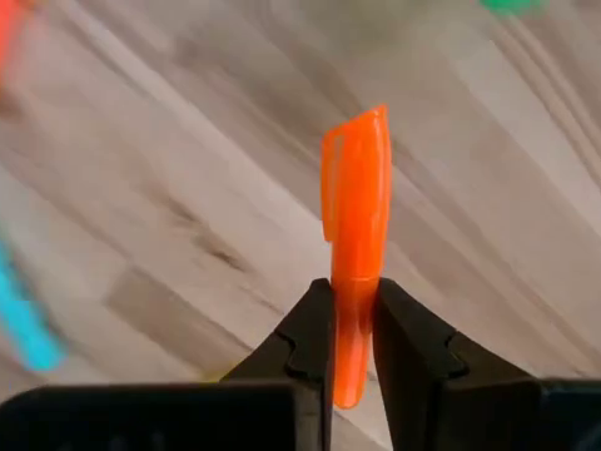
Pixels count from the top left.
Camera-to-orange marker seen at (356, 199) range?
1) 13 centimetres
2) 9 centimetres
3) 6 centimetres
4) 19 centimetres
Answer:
2
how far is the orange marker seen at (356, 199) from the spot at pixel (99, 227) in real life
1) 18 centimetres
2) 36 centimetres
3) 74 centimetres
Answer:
1
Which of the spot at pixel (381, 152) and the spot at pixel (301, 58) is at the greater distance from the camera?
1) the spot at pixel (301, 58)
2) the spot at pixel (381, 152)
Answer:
1
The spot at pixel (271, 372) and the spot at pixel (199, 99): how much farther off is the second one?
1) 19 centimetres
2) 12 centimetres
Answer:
2
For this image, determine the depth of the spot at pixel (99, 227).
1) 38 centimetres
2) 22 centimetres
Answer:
2
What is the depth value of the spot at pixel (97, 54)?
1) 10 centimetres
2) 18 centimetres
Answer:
2
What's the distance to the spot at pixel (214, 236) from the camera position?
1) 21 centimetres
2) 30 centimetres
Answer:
1
